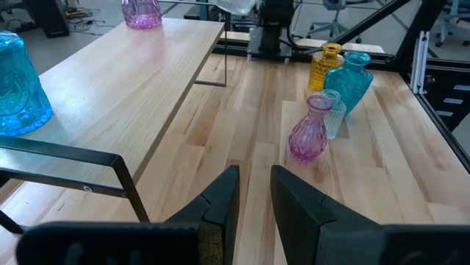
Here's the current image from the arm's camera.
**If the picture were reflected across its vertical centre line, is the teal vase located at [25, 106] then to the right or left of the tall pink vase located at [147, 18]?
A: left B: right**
B

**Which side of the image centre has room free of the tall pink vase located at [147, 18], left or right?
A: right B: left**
A

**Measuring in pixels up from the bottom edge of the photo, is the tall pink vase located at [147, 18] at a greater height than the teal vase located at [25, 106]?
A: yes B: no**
A

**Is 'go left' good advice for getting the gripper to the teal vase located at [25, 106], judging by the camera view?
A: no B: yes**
B

